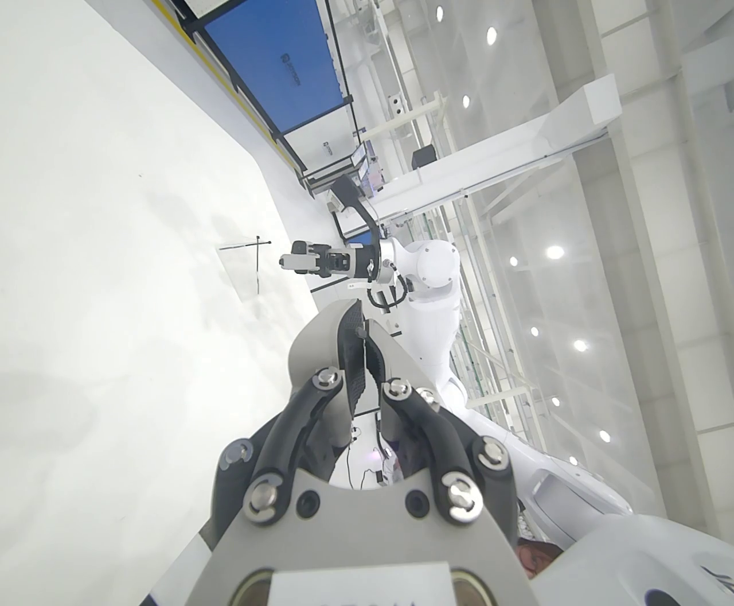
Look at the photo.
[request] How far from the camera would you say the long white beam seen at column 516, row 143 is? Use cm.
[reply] 256.8 centimetres
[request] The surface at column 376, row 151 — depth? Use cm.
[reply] 390.2 centimetres
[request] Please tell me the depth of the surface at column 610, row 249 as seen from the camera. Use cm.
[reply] 247.8 centimetres
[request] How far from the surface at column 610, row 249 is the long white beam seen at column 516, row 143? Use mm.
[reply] 1393 millimetres
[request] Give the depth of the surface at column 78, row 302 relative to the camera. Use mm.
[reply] 193 millimetres
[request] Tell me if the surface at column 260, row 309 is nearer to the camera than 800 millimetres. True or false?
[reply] true
